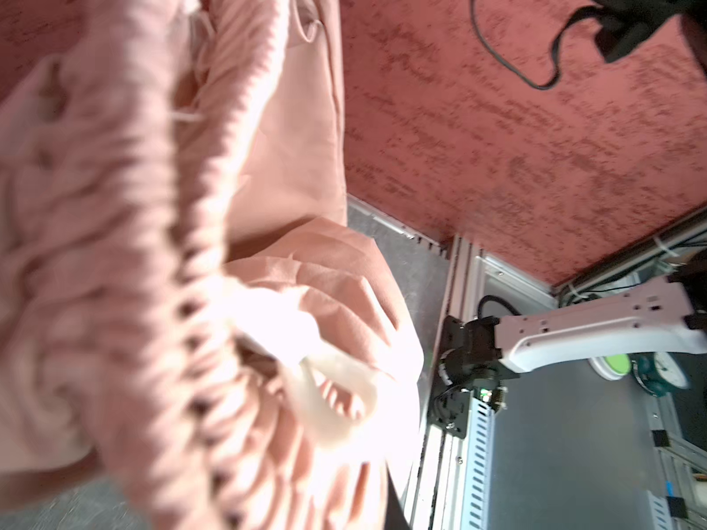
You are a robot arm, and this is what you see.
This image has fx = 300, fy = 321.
Compute the depth of point (454, 71) in camera coordinates. (in cm)
=> Roughly 49.3 centimeters
Compute the depth of point (699, 230) in camera coordinates. (in cm)
=> Roughly 52.6 centimeters
Compute the depth of point (633, 149) in camera coordinates. (in cm)
=> Roughly 49.4 centimeters
Compute the depth of point (660, 302) in camera coordinates. (in cm)
=> Roughly 29.7 centimeters
Compute the depth of point (659, 112) in camera coordinates. (in cm)
=> Roughly 44.9 centimeters
Compute the depth of point (423, 258) in camera coordinates. (in cm)
=> Roughly 67.4 centimeters
